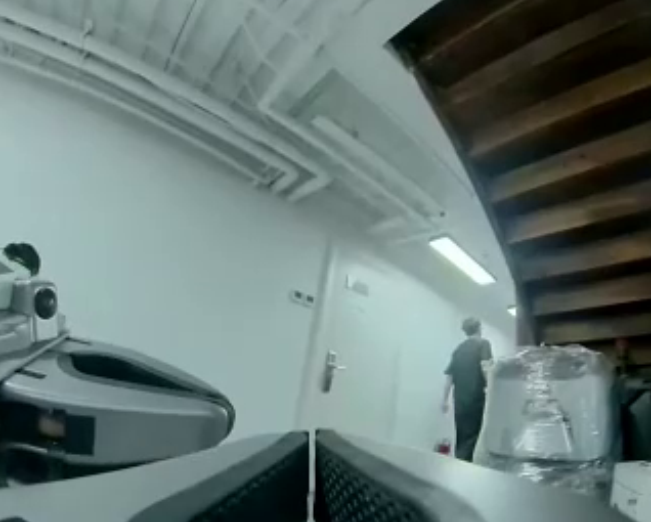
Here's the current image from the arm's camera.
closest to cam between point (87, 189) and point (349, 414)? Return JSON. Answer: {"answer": "point (87, 189)"}
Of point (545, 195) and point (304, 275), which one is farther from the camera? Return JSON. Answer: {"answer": "point (304, 275)"}
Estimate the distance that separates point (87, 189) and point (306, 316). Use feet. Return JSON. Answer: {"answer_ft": 5.3}
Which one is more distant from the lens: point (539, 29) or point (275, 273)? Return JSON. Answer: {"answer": "point (275, 273)"}
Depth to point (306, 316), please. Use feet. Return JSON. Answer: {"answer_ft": 7.2}
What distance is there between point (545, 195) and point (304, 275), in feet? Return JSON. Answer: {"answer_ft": 5.2}
